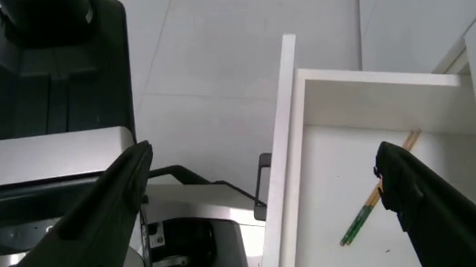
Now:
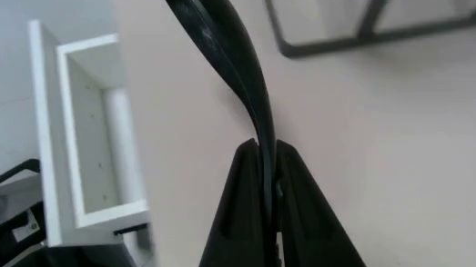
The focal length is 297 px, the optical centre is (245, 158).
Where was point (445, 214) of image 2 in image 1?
out of view
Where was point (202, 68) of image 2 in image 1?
out of view
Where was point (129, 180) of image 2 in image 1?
[311, 250]
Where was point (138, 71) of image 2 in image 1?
out of view
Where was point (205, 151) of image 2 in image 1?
out of view
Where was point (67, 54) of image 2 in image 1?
[304, 80]
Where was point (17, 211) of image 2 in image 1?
[152, 220]
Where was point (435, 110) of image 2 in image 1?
out of view
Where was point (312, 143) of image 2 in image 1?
out of view
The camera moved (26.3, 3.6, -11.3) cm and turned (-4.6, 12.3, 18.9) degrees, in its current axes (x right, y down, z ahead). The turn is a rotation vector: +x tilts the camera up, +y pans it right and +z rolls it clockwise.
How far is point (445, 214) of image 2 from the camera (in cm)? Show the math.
In image 1: out of view, so can't triangulate
Depth ~ 17.0 cm
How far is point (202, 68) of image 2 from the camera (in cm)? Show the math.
In image 1: out of view, so can't triangulate
Depth ~ 19.3 cm
